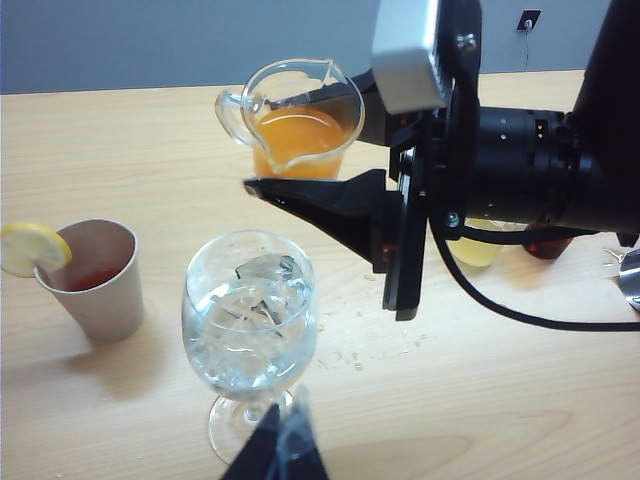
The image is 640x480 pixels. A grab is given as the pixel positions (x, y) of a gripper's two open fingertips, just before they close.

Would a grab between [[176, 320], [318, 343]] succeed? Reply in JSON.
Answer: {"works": true}

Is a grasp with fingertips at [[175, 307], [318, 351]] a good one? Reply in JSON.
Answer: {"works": true}

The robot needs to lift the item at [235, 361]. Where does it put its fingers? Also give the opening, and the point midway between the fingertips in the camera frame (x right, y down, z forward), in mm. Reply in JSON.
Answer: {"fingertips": [[169, 331], [330, 324]], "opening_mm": 90, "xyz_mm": [-44, 49, 258]}

